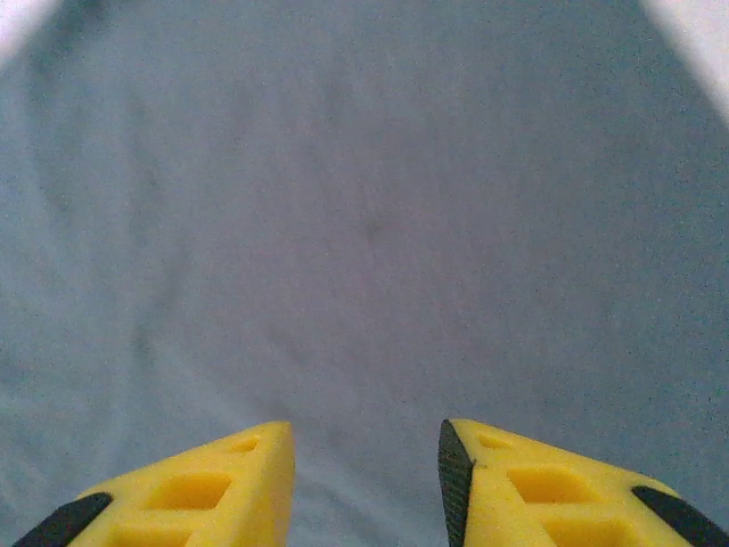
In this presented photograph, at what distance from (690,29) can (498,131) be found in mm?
63

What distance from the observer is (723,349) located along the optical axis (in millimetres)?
139

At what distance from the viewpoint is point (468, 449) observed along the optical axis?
75 mm

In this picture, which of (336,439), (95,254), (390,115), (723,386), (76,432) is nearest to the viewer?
(723,386)

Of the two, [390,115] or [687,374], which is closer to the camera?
[687,374]

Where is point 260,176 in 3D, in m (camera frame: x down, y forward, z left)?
(-0.049, 0.220, 0.049)

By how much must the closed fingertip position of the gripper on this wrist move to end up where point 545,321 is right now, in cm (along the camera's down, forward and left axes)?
(-1.8, 7.0, -6.6)

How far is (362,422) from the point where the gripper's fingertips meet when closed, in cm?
11.3

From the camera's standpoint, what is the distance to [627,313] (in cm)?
15.1

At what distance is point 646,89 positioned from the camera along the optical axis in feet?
0.47

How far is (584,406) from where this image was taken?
158 millimetres

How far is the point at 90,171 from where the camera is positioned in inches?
11.16

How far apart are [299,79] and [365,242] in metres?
0.08

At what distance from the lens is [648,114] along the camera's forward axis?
0.14 metres

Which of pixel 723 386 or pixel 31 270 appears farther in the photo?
pixel 31 270

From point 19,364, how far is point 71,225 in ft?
0.42

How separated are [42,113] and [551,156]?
0.33 metres

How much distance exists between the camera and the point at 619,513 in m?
0.06

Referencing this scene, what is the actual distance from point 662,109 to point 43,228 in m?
0.36

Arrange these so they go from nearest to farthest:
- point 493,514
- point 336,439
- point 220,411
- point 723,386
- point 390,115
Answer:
point 493,514, point 723,386, point 390,115, point 336,439, point 220,411

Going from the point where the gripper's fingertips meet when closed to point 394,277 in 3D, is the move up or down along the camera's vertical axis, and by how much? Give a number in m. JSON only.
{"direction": "up", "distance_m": 0.034}

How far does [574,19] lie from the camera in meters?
0.15

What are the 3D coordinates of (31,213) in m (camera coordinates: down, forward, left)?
(-0.044, 0.319, 0.236)

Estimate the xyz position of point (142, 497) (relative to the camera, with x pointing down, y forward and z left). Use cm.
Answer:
(3.2, 6.3, 3.1)

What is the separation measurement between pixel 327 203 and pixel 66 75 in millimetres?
219

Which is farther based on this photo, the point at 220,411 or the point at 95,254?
the point at 95,254

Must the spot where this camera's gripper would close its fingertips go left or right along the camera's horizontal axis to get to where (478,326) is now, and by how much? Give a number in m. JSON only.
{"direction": "right", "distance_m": 0.045}
